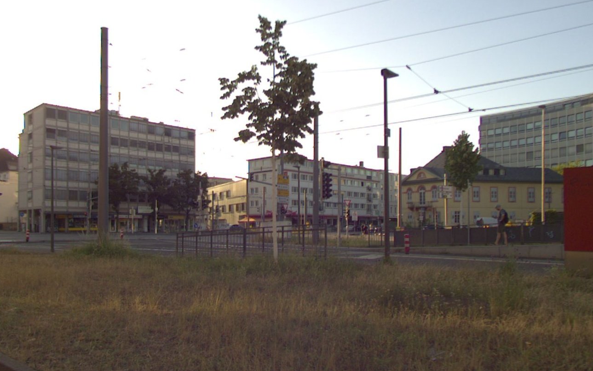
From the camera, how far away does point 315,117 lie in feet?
37.9

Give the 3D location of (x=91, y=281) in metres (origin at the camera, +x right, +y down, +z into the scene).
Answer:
(-4.84, 2.20, 10.30)

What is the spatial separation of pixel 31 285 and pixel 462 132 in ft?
66.0

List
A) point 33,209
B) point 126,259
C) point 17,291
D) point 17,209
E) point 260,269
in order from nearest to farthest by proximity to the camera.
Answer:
point 17,291 < point 260,269 < point 126,259 < point 33,209 < point 17,209

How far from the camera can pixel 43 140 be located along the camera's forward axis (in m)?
67.5

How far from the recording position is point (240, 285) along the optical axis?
909 cm

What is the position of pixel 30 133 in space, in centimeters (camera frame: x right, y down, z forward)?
(-4314, -828, 7091)

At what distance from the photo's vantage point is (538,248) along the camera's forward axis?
696 inches

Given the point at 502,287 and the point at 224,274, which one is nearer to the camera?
the point at 502,287

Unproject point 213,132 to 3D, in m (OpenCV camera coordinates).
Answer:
(-3.86, -2.38, 21.13)

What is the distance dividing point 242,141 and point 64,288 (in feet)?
16.7

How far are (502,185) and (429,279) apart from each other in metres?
82.3

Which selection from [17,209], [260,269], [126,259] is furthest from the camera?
[17,209]

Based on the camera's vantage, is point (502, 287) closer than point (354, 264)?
Yes

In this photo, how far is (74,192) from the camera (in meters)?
70.7

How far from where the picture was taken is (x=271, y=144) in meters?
11.3

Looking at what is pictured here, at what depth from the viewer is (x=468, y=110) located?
18.0 metres

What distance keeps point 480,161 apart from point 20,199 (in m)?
74.3

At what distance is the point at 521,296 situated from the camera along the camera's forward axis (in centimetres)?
664

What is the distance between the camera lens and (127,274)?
11580 mm

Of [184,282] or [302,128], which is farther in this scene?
[302,128]

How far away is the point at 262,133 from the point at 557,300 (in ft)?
22.6

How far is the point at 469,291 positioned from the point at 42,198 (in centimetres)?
7229
